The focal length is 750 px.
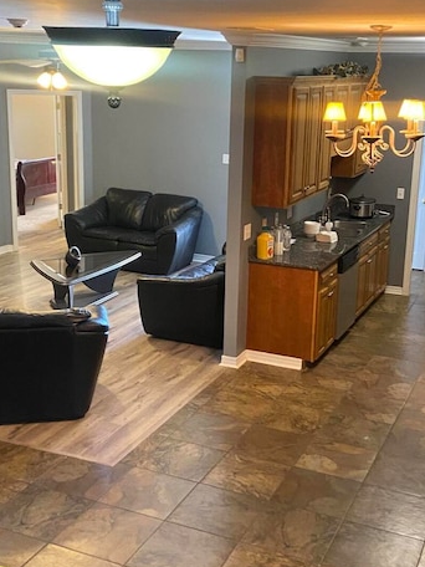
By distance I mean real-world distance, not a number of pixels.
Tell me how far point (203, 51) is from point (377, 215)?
3.08 meters

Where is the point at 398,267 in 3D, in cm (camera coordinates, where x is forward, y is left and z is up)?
(885, -219, 19)

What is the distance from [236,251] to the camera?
6384 mm

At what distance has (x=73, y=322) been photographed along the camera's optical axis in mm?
5216

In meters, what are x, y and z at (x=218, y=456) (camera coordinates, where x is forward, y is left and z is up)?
(5.05, -0.04, -1.16)

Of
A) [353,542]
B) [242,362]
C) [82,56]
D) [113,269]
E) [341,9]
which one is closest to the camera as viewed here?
[82,56]

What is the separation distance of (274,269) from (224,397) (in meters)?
1.20

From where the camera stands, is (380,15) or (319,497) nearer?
(380,15)

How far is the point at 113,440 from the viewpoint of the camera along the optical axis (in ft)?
17.2

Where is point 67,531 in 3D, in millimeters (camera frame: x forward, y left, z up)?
(4210, 802, -1371)

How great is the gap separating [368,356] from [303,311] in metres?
0.96

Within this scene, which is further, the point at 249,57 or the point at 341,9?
the point at 249,57

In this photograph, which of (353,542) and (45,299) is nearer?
(353,542)

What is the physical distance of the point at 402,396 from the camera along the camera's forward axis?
609 cm

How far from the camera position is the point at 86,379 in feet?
17.8

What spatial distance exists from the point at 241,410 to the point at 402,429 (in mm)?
1190

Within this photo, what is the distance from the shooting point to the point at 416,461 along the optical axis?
5.06 meters

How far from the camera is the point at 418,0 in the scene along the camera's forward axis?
296 cm

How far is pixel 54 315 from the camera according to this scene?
17.3ft

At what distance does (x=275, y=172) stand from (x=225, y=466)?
2.57m

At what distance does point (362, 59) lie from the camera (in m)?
8.32

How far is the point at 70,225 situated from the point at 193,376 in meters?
3.93

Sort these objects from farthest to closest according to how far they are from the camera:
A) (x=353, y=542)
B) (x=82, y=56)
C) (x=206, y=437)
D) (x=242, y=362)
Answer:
(x=242, y=362)
(x=206, y=437)
(x=353, y=542)
(x=82, y=56)
